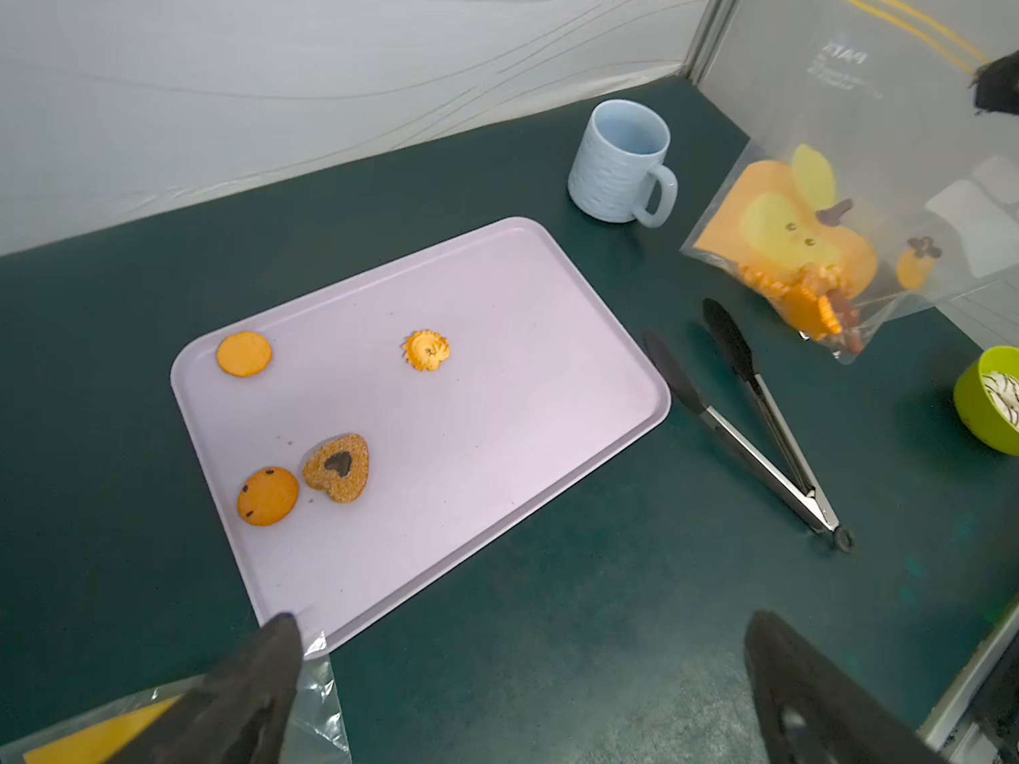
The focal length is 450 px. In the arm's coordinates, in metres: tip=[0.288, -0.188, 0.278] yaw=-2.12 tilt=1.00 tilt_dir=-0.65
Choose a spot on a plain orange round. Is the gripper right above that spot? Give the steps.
Plain orange round: at (242, 355)
Going straight down, the gripper lands at: (469, 660)
Error right in the image ≈ -0.208 m
Error up in the image ≈ 0.216 m
Image right, in the arm's axes = (cos(yaw), sin(yaw)) = (cos(-2.12), sin(-2.12)) = (-0.522, -0.853)
Image up, in the arm's axes = (-sin(yaw), cos(yaw)) = (0.853, -0.522)
Move = error right * image right + error up * image up = -0.208 * (-0.522, -0.853) + 0.216 * (0.853, -0.522) = (0.293, 0.065) m
Target = tip + move = (0.288, -0.188) + (0.293, 0.065) = (0.581, -0.123) m
Distance to move = sqrt(0.293^2 + 0.065^2) = 0.300 m
Lined up (within 0.02 m)? 0.300 >= 0.02, so no
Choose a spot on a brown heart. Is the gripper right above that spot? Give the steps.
Brown heart: at (339, 467)
Going straight down, the gripper lands at: (469, 660)
Error right in the image ≈ -0.111 m
Error up in the image ≈ 0.126 m
Image right, in the arm's axes = (cos(yaw), sin(yaw)) = (cos(-2.12), sin(-2.12)) = (-0.522, -0.853)
Image up, in the arm's axes = (-sin(yaw), cos(yaw)) = (0.853, -0.522)
Move = error right * image right + error up * image up = -0.111 * (-0.522, -0.853) + 0.126 * (0.853, -0.522) = (0.165, 0.029) m
Target = tip + move = (0.288, -0.188) + (0.165, 0.029) = (0.453, -0.159) m
Distance to move = sqrt(0.165^2 + 0.029^2) = 0.168 m
Lined up (within 0.02 m)? 0.168 >= 0.02, so no
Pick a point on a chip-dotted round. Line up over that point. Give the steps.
Chip-dotted round: at (266, 495)
Going straight down, the gripper lands at: (469, 660)
Error right in the image ≈ -0.160 m
Error up in the image ≈ 0.103 m
Image right, in the arm's axes = (cos(yaw), sin(yaw)) = (cos(-2.12), sin(-2.12)) = (-0.522, -0.853)
Image up, in the arm's axes = (-sin(yaw), cos(yaw)) = (0.853, -0.522)
Move = error right * image right + error up * image up = -0.160 * (-0.522, -0.853) + 0.103 * (0.853, -0.522) = (0.171, 0.083) m
Target = tip + move = (0.288, -0.188) + (0.171, 0.083) = (0.459, -0.105) m
Distance to move = sqrt(0.171^2 + 0.083^2) = 0.190 m
Lined up before the move (within 0.02 m)? 0.190 >= 0.02, so no
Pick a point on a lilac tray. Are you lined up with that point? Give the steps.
Lilac tray: at (514, 390)
Going straight down, the gripper lands at: (469, 660)
Error right in the image ≈ 0.030 m
Error up in the image ≈ 0.205 m
Image right, in the arm's axes = (cos(yaw), sin(yaw)) = (cos(-2.12), sin(-2.12)) = (-0.522, -0.853)
Image up, in the arm's axes = (-sin(yaw), cos(yaw)) = (0.853, -0.522)
Move = error right * image right + error up * image up = 0.030 * (-0.522, -0.853) + 0.205 * (0.853, -0.522) = (0.159, -0.133) m
Target = tip + move = (0.288, -0.188) + (0.159, -0.133) = (0.447, -0.321) m
Distance to move = sqrt(0.159^2 + (-0.133)^2) = 0.207 m
Lined up (within 0.02 m)? 0.207 >= 0.02, so no
